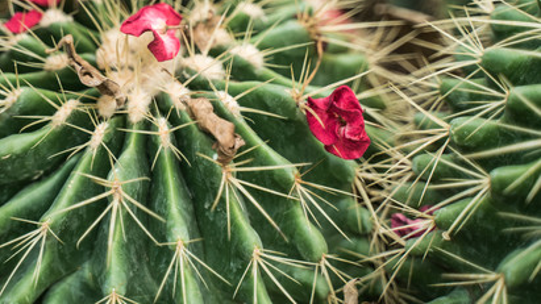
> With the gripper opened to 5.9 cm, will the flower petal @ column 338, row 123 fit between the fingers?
Yes
